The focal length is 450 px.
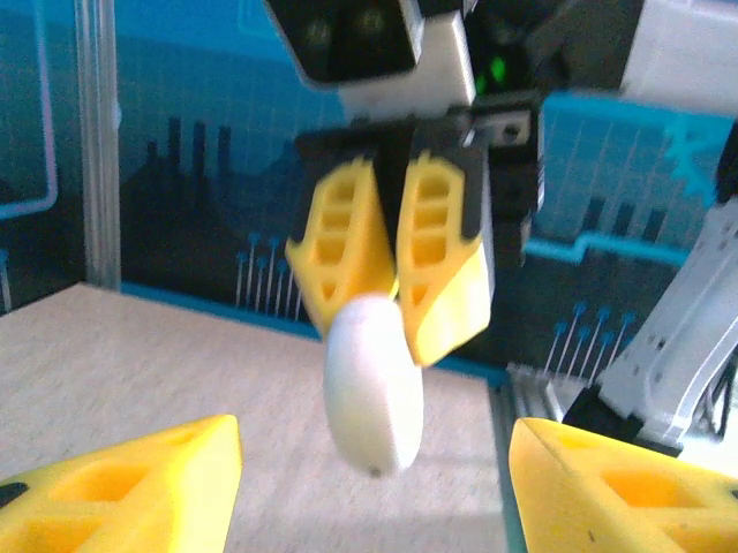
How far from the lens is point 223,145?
71.5cm

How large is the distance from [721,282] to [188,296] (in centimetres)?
76.1

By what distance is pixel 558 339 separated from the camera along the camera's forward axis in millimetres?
708

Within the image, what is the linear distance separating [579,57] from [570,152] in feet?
1.459

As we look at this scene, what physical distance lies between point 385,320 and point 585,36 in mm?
195

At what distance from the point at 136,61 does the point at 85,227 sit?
0.946 ft

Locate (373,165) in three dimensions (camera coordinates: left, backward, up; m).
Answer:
(-0.001, -0.158, 0.039)

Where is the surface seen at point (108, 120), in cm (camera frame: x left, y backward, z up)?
(42.1, -71.9, 25.2)

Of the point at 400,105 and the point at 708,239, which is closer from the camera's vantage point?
the point at 400,105

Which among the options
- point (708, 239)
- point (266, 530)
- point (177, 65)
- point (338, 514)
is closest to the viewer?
point (708, 239)

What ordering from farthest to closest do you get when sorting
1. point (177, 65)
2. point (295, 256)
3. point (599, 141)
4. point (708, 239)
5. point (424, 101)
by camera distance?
point (177, 65) > point (599, 141) > point (708, 239) > point (424, 101) > point (295, 256)

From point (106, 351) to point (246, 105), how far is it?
1.348ft

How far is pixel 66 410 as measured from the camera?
0.486 meters

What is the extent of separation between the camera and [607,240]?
25.68 inches

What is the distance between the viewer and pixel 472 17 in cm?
22.4

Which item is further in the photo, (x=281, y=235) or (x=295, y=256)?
(x=281, y=235)

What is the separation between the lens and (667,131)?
59.3 cm

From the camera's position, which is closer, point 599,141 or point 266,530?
point 266,530

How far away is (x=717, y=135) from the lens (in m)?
0.586

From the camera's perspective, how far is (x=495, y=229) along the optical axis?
18.4 centimetres

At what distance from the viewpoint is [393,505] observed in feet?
1.441

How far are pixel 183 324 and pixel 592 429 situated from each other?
0.580m

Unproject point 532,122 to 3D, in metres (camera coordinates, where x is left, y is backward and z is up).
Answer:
(-0.060, -0.165, 0.057)
